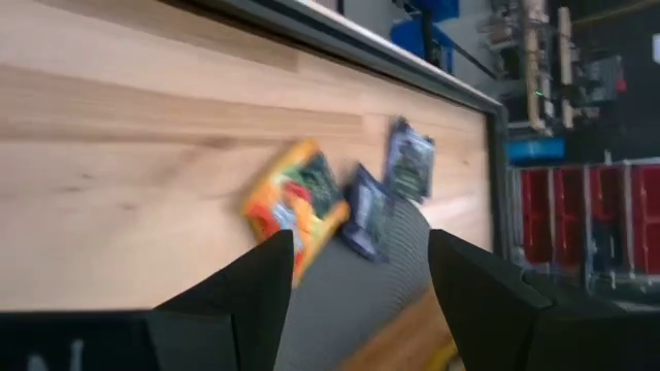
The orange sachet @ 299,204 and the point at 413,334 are 7 inches apart.
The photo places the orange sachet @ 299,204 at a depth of 8 inches.
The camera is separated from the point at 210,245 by 7 inches.
